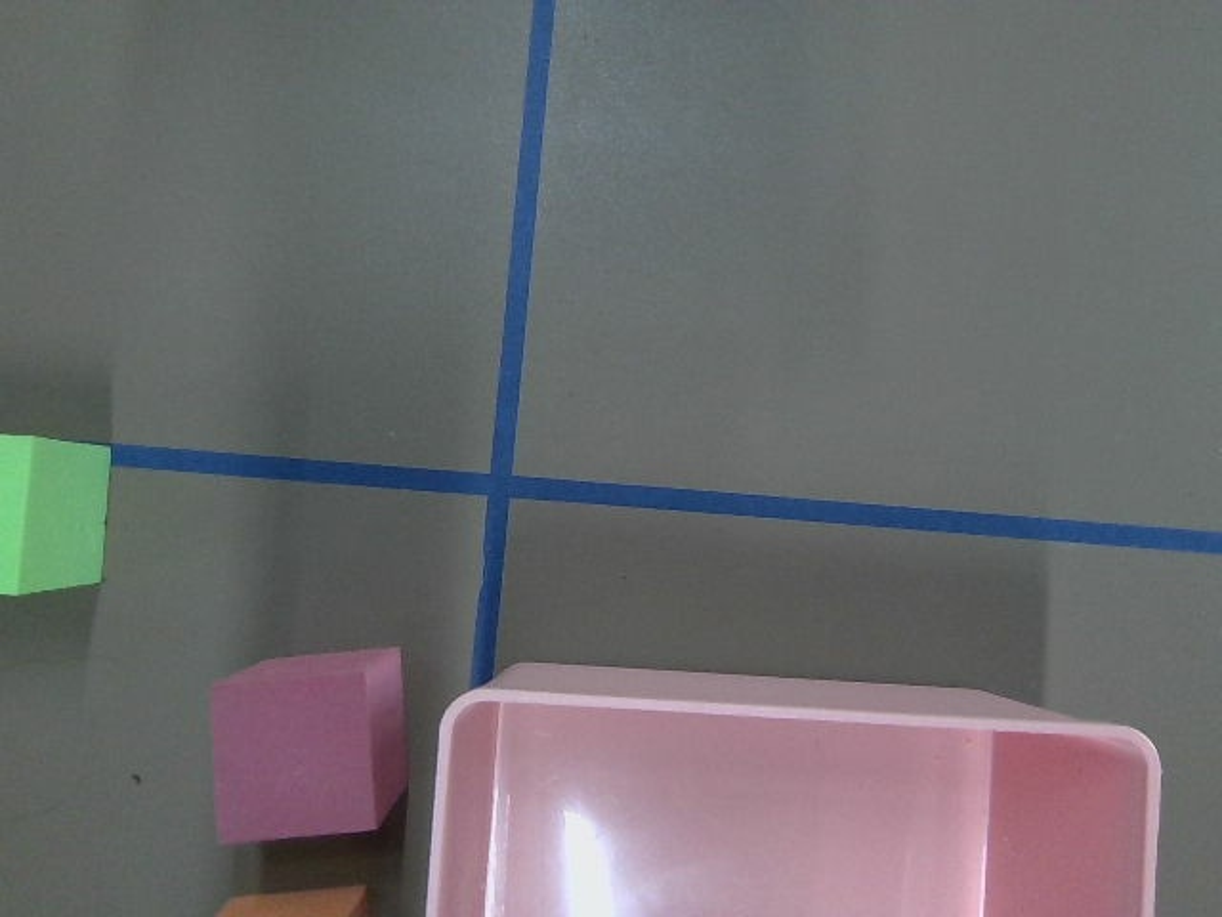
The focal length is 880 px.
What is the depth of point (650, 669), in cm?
40.4
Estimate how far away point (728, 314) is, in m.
0.412
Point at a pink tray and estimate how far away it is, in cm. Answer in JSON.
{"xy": [802, 765], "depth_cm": 40.3}
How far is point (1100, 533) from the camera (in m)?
0.415
